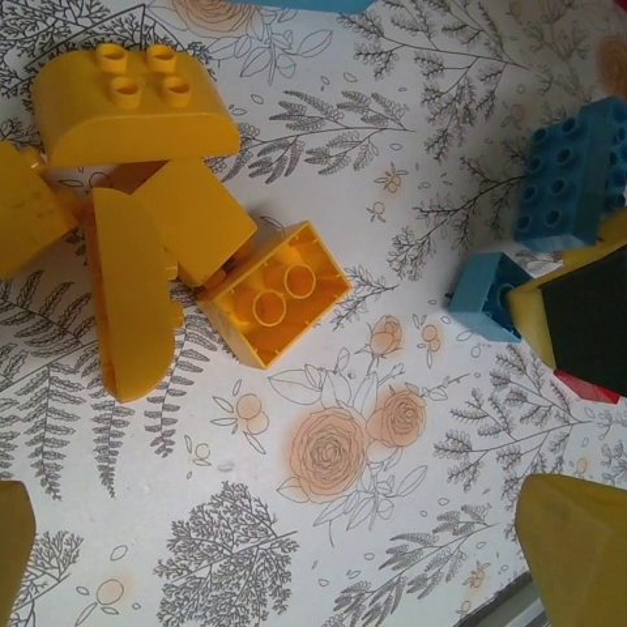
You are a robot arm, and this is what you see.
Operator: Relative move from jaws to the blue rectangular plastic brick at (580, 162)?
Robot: right: 15.0 centimeters; up: 3.2 centimeters; forward: 18.1 centimeters
